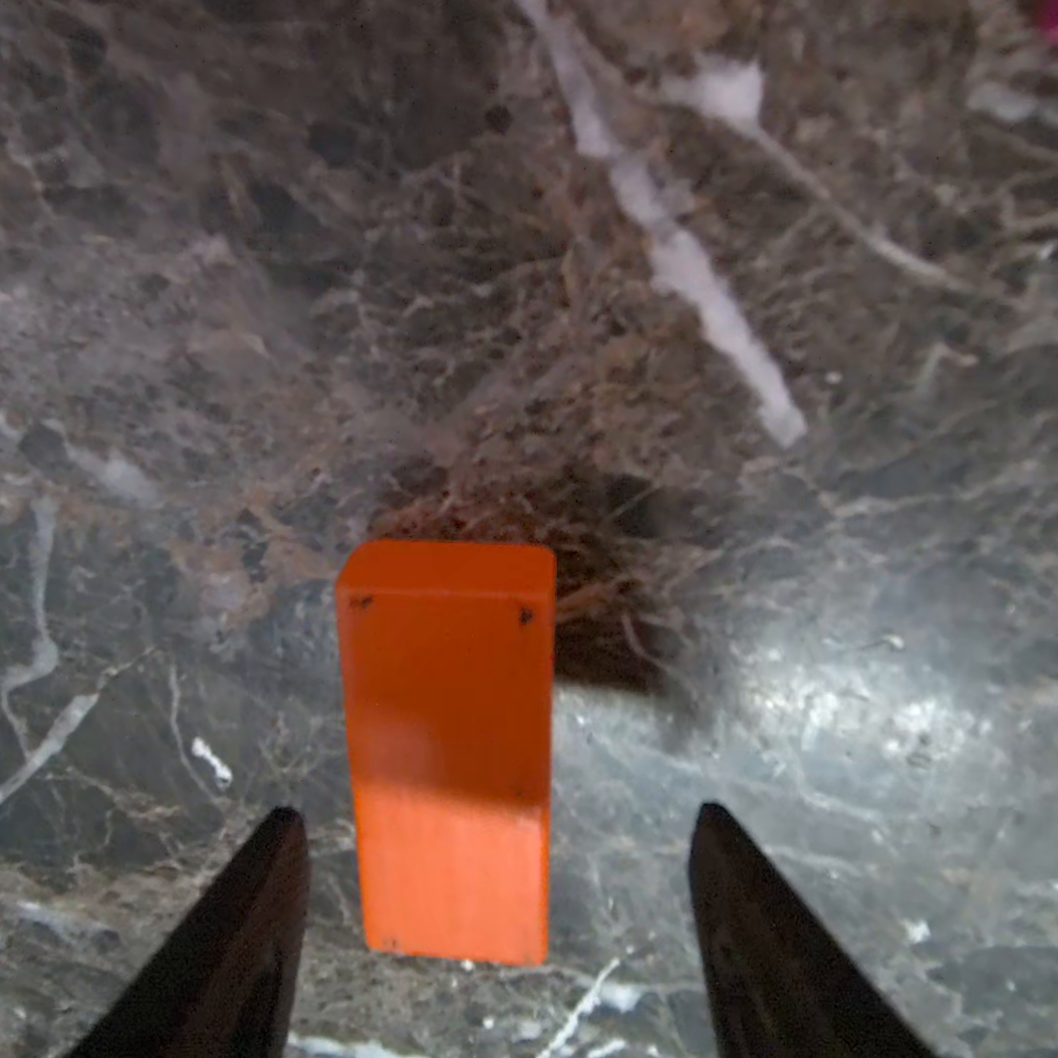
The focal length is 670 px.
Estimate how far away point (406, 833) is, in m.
0.097
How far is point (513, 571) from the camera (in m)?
0.091
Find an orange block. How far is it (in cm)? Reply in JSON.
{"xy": [443, 610], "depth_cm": 8.8}
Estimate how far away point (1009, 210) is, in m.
0.080
